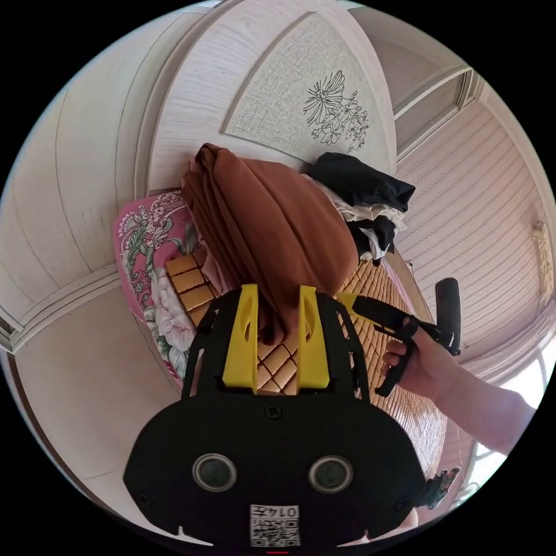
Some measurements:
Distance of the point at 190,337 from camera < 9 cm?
No.

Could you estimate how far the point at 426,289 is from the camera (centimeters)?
Around 167.2 cm.

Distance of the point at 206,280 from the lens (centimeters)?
Around 22.8 cm.

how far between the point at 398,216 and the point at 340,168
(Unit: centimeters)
Around 28.5 cm.

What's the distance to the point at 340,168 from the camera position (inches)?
Around 15.7 in.

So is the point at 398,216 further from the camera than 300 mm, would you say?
Yes.

